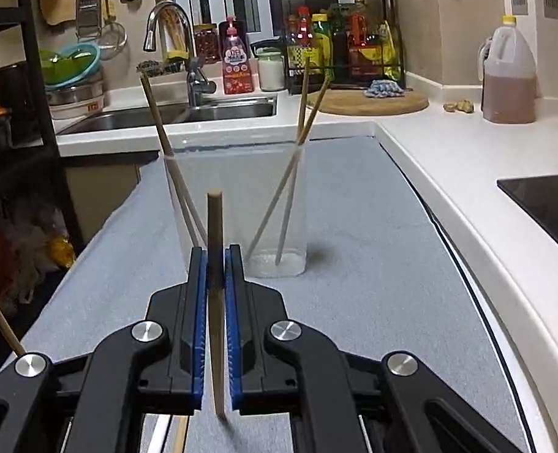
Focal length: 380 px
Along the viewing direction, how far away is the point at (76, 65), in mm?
1063 millimetres
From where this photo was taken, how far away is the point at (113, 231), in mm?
532 millimetres
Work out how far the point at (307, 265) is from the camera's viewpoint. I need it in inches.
17.6 inches
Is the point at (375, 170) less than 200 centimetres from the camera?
yep
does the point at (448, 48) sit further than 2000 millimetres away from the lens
nope
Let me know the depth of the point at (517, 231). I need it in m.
0.367 metres
